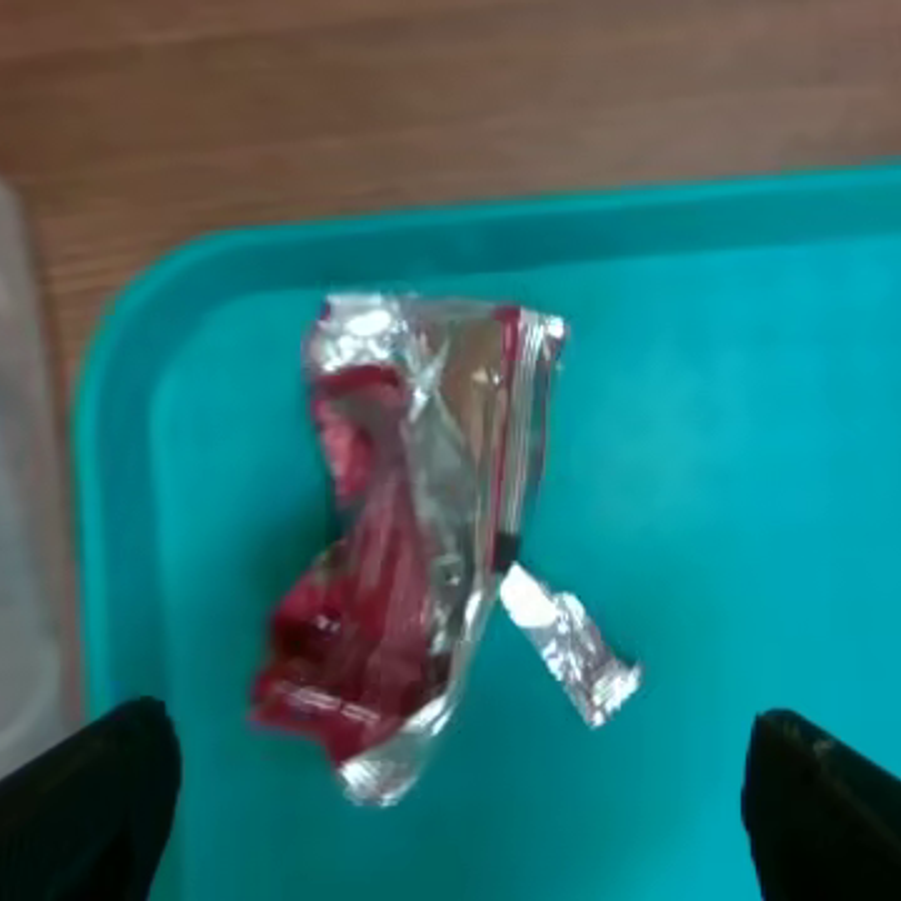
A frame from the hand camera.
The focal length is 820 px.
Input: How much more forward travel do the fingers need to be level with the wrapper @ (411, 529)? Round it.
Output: 9 cm
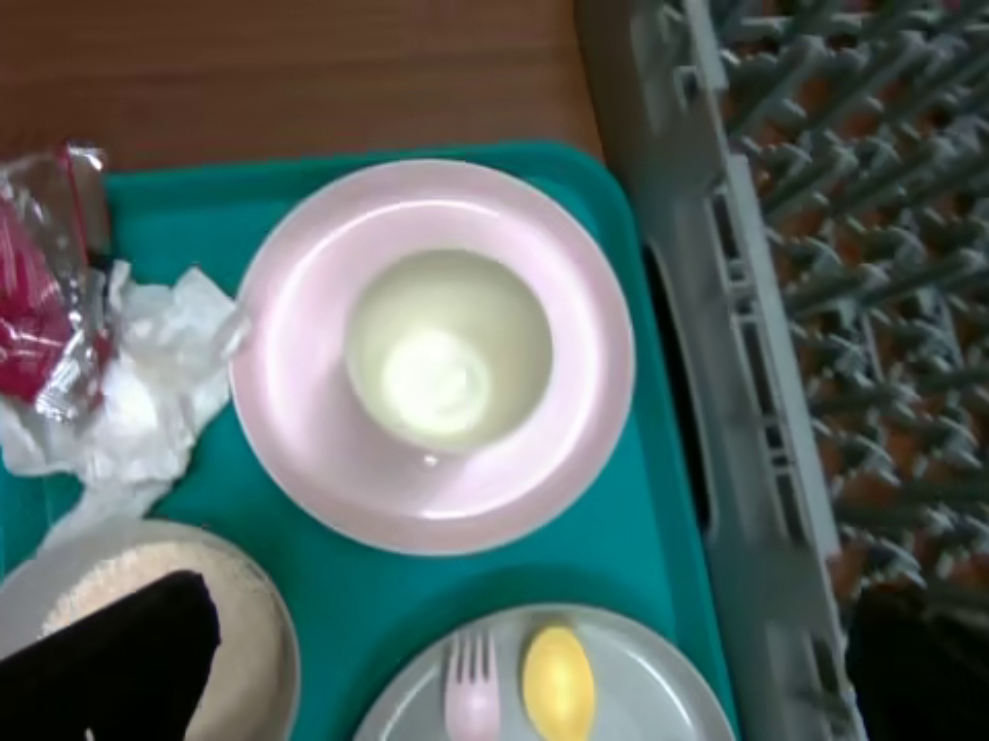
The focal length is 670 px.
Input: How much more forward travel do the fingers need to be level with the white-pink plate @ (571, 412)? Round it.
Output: 22 cm
